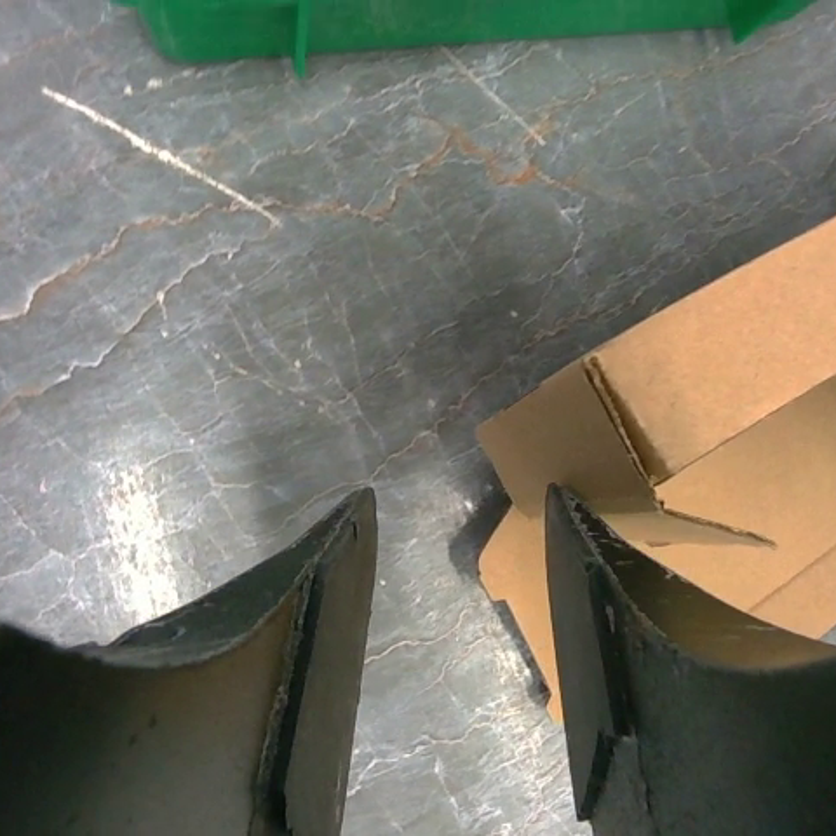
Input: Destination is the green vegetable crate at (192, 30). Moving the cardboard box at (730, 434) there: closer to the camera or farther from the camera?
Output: farther
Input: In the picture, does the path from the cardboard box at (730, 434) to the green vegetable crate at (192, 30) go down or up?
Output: up
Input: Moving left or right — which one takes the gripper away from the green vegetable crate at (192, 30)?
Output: right
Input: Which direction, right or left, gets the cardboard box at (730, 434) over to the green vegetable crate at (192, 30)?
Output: left
